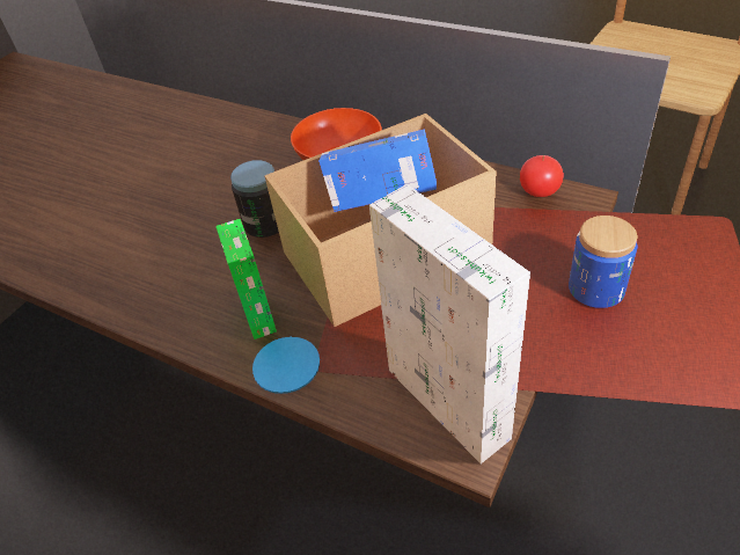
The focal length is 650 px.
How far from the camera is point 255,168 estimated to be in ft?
3.713

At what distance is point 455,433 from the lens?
0.862 m

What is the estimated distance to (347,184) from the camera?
103.6 cm

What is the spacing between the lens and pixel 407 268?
0.730 meters

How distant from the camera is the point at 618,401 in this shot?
5.466 ft

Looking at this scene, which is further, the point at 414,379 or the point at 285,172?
the point at 285,172

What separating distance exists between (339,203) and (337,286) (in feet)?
0.515

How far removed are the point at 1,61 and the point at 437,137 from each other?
136.9cm

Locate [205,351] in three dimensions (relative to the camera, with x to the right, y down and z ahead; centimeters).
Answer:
(-25.3, 11.4, 101.4)

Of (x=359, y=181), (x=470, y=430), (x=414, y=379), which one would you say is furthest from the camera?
(x=359, y=181)

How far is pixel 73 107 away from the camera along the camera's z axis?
5.181ft

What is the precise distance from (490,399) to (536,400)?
3.298 feet

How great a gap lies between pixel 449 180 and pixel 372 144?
0.168m

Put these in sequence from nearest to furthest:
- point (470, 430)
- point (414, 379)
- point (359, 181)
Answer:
point (470, 430)
point (414, 379)
point (359, 181)

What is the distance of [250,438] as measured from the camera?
1.695 meters

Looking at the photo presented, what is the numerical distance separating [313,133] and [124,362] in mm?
976

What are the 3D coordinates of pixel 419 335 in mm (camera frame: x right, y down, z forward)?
(61, 70, 796)

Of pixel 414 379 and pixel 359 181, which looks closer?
pixel 414 379

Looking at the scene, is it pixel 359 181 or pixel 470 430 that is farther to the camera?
pixel 359 181

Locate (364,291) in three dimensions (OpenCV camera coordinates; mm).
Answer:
(-9, 21, 1005)

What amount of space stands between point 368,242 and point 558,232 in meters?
0.375

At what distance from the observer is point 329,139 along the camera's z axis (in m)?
1.364

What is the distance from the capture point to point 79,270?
1.170 meters
